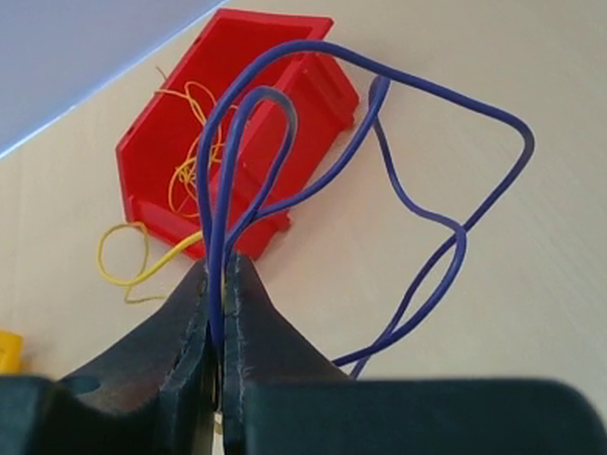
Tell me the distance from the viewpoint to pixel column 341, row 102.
17in.
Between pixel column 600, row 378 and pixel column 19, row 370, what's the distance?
16in.
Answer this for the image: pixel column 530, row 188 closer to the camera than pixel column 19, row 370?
Yep.
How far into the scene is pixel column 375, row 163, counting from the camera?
17in.
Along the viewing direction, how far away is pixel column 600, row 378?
12in.
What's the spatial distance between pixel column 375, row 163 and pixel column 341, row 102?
2in.
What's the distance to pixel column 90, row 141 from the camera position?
24in.
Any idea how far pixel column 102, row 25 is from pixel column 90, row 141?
5in.
